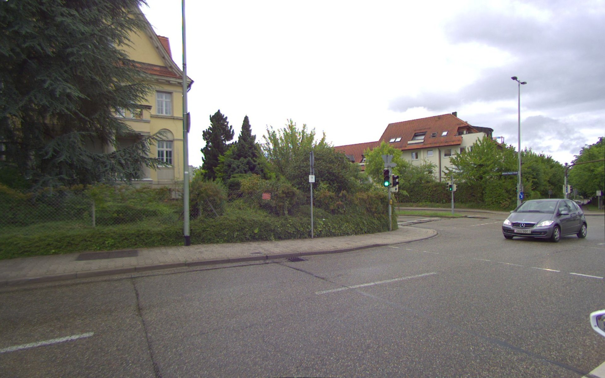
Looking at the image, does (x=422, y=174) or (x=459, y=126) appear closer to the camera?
(x=422, y=174)

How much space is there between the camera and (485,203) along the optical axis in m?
36.2

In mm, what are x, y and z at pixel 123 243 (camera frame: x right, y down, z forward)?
(-4848, 1352, 8277)

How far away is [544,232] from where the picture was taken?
11700 mm

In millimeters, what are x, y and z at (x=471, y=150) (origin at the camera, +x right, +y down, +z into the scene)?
(21742, -5139, 40343)

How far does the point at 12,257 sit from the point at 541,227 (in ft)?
53.8

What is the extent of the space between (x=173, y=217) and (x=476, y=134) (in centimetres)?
4555

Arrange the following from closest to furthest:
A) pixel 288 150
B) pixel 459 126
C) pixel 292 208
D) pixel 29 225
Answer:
pixel 29 225 < pixel 292 208 < pixel 288 150 < pixel 459 126

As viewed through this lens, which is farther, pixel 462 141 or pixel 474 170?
pixel 462 141

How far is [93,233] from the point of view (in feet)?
26.2

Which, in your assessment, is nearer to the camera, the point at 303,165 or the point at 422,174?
the point at 303,165

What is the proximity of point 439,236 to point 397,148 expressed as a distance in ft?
119

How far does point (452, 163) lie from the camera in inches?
1748

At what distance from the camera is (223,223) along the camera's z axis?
9627 mm

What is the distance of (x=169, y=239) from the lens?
885 centimetres

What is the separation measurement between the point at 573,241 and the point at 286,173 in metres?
11.0

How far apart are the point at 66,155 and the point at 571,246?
53.1ft

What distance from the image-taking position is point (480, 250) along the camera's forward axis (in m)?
9.09

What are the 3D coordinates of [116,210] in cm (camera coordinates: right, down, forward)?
(-584, 58, 963)

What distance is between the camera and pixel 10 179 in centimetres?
953

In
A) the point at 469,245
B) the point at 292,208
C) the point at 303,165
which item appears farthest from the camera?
the point at 303,165

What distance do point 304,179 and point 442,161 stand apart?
39596 millimetres

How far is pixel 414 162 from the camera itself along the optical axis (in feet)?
164
